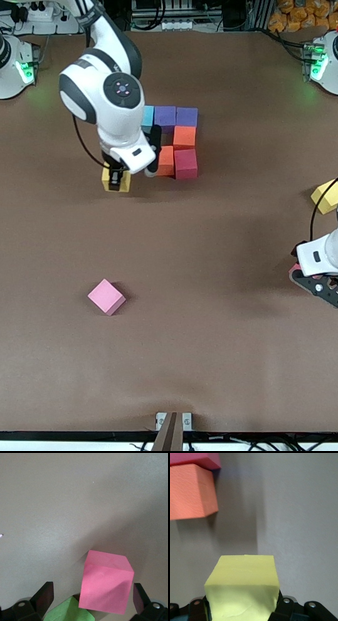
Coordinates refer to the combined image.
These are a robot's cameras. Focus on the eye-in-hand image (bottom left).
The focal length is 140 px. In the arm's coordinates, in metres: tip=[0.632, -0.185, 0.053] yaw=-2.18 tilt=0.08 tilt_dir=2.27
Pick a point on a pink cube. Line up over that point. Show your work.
Pink cube: at (106, 583)
Spot straight below the gripper: (93, 589)
Error right in the picture ≈ 0.015 m
Error up in the picture ≈ 0.007 m
Picture right, in the arm's axes = (cos(yaw), sin(yaw)) = (cos(-2.18), sin(-2.18)) = (-0.572, -0.820)
Picture up, in the arm's axes = (-sin(yaw), cos(yaw)) = (0.820, -0.572)
Move = error right × picture right + error up × picture up = 0.015 × (-0.572, -0.820) + 0.007 × (0.820, -0.572) = (-0.003, -0.016) m
New position = tip + move = (0.632, -0.185) + (-0.003, -0.016) = (0.629, -0.201) m
Distance to move = √((-0.003)² + (-0.016)²) = 0.016 m
Already lined up (within 0.02 m)? 0.016 < 0.02, so yes
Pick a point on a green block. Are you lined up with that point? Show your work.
Green block: at (67, 612)
Spot straight below the gripper: (93, 589)
Error right in the picture ≈ -0.043 m
Error up in the picture ≈ -0.051 m
Picture right, in the arm's axes = (cos(yaw), sin(yaw)) = (cos(-2.18), sin(-2.18)) = (-0.572, -0.820)
Picture up, in the arm's axes = (-sin(yaw), cos(yaw)) = (0.820, -0.572)
Move = error right × picture right + error up × picture up = -0.043 × (-0.572, -0.820) + (-0.051) × (0.820, -0.572) = (-0.017, 0.064) m
New position = tip + move = (0.632, -0.185) + (-0.017, 0.064) = (0.615, -0.121) m
Distance to move = √((-0.017)² + 0.064²) = 0.066 m
Lined up (within 0.02 m)? 0.066 ≥ 0.02, so no
